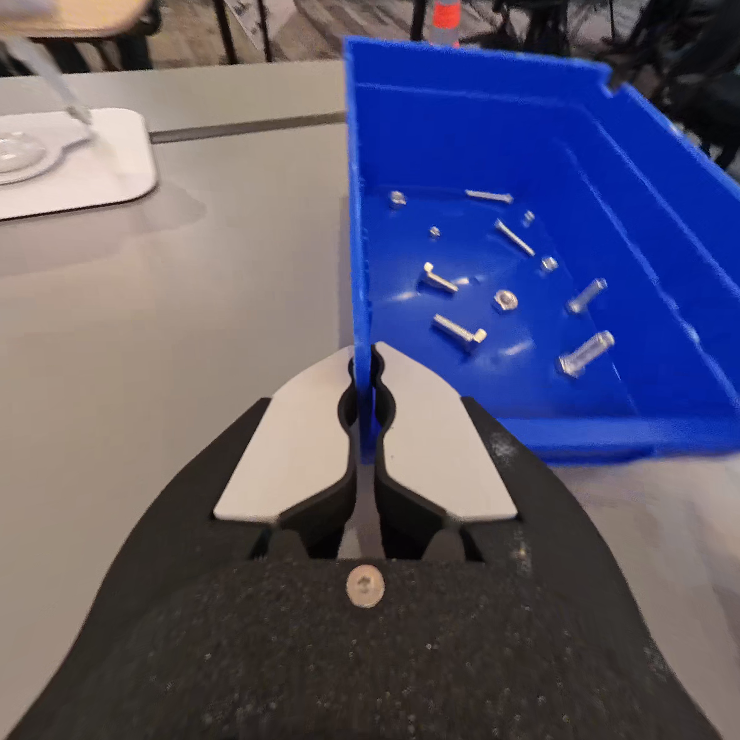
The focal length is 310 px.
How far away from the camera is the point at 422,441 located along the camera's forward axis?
0.261ft

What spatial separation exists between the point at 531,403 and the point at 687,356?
3.40 inches

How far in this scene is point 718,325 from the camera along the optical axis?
0.168 metres

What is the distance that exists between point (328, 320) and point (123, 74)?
0.455 meters

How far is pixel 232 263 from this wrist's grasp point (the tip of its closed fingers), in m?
0.170

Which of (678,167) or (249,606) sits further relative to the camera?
(678,167)

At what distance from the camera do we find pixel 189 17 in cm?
237.2

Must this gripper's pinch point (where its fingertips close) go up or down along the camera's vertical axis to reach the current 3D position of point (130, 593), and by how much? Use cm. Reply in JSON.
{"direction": "down", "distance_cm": 4.7}

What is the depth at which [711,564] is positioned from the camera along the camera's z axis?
0.562 feet

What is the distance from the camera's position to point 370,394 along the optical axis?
117mm

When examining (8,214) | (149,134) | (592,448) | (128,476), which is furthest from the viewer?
(149,134)

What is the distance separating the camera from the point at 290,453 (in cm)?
7.6

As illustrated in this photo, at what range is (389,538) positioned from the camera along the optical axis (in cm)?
16.2

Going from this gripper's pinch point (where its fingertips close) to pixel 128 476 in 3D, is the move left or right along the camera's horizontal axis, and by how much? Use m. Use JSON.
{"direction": "left", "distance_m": 0.129}

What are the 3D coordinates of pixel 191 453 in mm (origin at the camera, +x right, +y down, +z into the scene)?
(-101, 47, 176)

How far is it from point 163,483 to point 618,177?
35.9 centimetres

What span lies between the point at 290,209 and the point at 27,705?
33.3 cm

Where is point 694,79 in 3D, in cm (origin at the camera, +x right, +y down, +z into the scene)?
(129.7, -116.0, 124.2)

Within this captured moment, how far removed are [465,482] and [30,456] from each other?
0.228 meters

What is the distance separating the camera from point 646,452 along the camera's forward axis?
14.1 cm

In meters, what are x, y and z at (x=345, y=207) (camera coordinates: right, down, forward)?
(-0.023, -0.155, 0.297)

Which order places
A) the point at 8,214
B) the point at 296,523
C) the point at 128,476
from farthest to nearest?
the point at 8,214 > the point at 128,476 > the point at 296,523

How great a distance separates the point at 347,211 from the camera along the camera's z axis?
294 mm

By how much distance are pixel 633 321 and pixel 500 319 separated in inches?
3.28

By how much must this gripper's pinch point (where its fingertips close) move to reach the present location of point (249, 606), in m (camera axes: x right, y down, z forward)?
(-0.017, 0.045, -0.097)

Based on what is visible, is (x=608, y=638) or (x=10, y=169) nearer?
(x=608, y=638)

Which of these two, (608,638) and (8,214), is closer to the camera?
(608,638)
